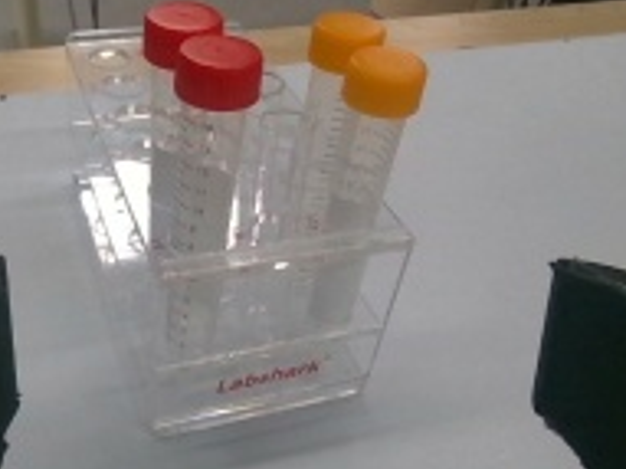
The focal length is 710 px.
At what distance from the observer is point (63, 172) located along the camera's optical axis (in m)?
0.340

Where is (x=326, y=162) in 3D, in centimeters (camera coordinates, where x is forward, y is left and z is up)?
(21.7, -0.3, 2.1)

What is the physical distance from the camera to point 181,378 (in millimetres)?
217

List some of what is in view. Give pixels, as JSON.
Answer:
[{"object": "clear tube rack", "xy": [280, 365]}]

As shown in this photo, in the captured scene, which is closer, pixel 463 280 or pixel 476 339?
pixel 476 339

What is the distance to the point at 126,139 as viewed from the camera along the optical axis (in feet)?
0.791

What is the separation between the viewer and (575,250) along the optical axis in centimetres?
35.3

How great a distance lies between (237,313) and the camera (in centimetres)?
21.1

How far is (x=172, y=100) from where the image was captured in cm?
19.2

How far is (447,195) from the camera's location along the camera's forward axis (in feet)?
1.228

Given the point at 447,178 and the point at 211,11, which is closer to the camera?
the point at 211,11

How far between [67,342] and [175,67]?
0.123 metres

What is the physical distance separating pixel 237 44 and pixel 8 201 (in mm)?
187

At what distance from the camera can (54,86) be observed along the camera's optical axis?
17.46 inches

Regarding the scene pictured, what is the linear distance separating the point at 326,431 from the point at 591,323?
16.2cm

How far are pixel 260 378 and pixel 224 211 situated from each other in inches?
2.58

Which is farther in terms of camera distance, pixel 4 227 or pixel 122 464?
pixel 4 227

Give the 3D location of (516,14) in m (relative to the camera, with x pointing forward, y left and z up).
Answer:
(0.650, -0.168, 0.184)
